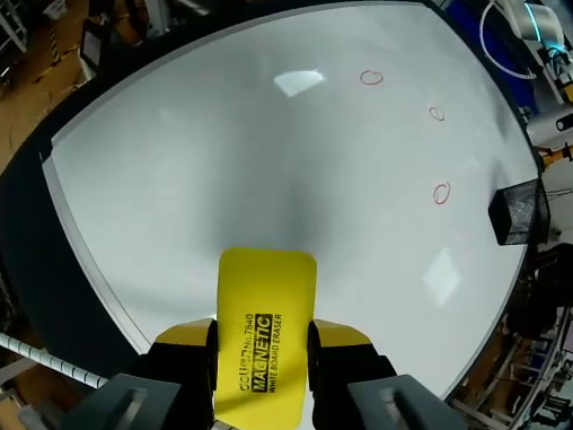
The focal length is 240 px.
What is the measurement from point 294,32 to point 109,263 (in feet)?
1.092

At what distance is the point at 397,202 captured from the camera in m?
0.228

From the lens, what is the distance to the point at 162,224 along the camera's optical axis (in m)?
0.178

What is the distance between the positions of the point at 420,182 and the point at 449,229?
0.072 m

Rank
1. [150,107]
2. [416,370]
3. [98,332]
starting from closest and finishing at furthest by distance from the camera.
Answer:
[98,332]
[150,107]
[416,370]

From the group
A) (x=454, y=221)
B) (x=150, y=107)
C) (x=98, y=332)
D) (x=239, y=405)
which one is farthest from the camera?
(x=454, y=221)

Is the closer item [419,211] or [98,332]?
[98,332]

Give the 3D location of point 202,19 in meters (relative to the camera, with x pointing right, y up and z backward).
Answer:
(-0.103, 0.262, -0.222)

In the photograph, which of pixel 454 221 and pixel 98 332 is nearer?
pixel 98 332

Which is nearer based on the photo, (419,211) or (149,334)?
(149,334)

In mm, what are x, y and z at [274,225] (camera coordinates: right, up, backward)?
(-10, -8, -198)

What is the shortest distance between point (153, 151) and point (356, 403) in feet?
0.730

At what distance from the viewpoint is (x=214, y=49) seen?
213 millimetres

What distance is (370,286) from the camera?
209 mm

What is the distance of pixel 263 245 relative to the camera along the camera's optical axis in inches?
7.62

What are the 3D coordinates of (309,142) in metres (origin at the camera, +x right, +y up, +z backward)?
(0.022, 0.068, -0.216)

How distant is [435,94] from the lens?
10.96 inches

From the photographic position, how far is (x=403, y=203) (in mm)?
229

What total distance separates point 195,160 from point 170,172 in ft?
0.079

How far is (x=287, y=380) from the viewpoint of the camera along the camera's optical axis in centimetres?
8.9

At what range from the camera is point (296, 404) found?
8.7 centimetres

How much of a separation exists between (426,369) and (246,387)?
261 millimetres

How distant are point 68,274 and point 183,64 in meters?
0.248
